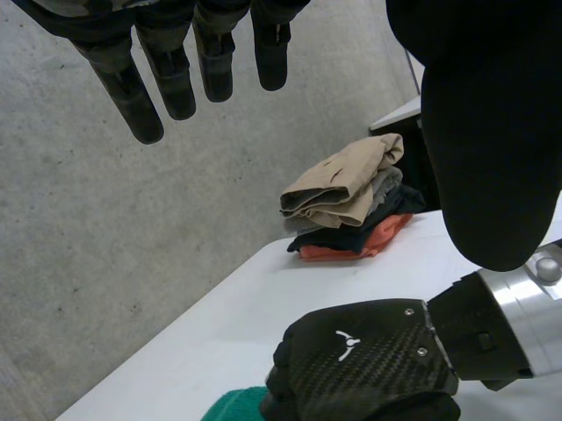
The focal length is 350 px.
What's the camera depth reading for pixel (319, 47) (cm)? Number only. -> 149.0
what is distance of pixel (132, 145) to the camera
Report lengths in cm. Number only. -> 75.4
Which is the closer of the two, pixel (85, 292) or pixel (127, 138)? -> pixel (85, 292)
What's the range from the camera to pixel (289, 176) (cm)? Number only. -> 117.4
